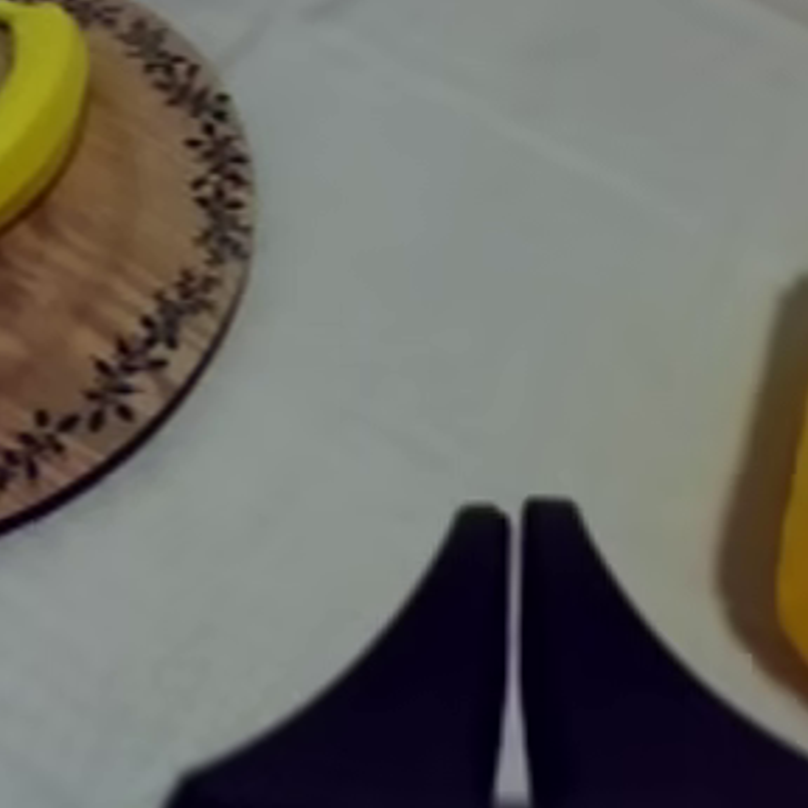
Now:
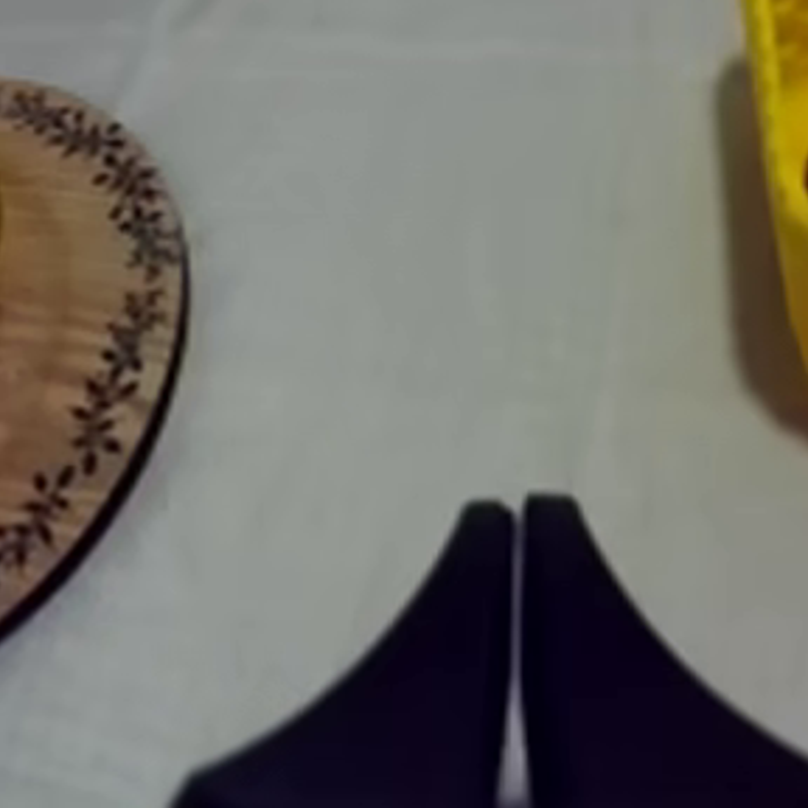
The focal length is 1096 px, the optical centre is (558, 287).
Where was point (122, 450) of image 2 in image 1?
[133, 420]
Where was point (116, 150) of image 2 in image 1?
[217, 121]
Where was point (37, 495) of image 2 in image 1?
[35, 429]
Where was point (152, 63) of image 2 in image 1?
[277, 46]
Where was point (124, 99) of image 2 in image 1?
[237, 67]
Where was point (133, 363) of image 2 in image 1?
[169, 340]
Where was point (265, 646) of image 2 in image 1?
[204, 659]
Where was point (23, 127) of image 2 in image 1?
[134, 57]
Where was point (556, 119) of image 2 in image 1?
[632, 265]
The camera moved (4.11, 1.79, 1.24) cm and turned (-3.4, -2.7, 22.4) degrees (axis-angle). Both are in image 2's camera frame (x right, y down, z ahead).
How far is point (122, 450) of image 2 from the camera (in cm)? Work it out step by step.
In image 1: (133, 420)
Lens distortion: too large to triangulate
Estimated depth ≈ 33.1 cm
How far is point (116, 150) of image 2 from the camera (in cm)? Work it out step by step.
In image 1: (217, 121)
Lens distortion: too large to triangulate
Estimated depth ≈ 41.6 cm
